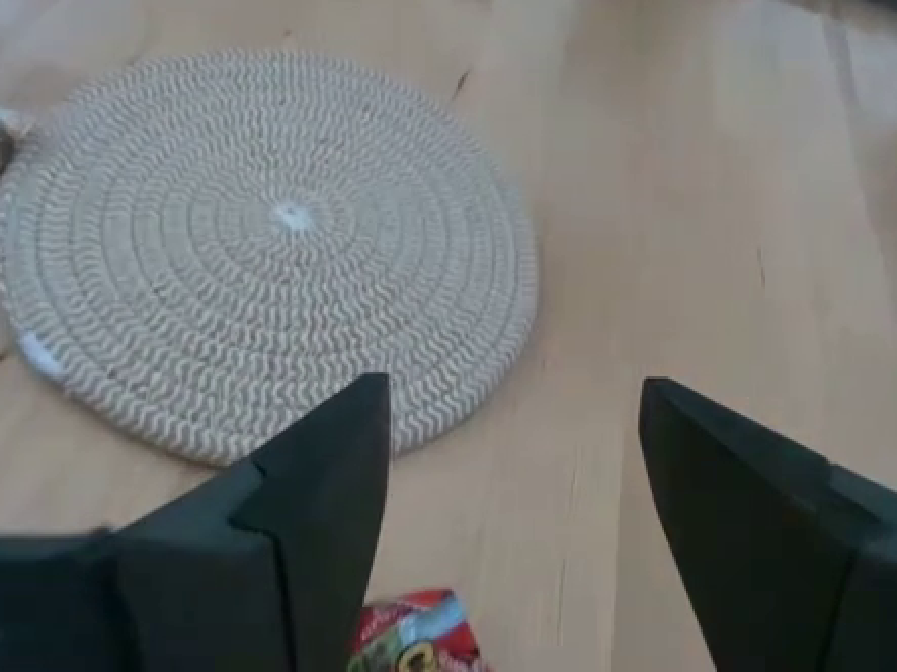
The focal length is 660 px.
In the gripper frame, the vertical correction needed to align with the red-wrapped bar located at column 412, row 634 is 84 mm down.
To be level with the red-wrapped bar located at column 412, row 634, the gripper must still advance 34 mm.
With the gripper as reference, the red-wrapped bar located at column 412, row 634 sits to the left.
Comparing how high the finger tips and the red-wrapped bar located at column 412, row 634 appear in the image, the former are higher.
